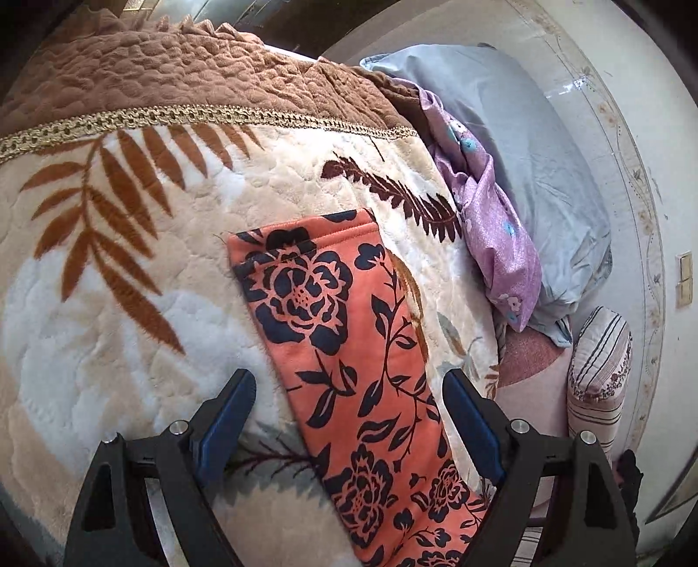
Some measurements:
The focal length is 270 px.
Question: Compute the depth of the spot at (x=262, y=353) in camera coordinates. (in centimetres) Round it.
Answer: 12 cm

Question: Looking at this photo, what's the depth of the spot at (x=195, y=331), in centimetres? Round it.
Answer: 10 cm

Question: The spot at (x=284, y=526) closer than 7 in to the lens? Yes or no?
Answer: Yes

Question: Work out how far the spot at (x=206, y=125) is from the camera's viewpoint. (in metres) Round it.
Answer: 0.11 m

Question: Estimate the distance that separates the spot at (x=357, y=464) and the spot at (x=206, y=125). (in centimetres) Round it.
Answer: 22 cm

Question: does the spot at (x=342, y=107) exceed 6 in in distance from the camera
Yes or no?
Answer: Yes

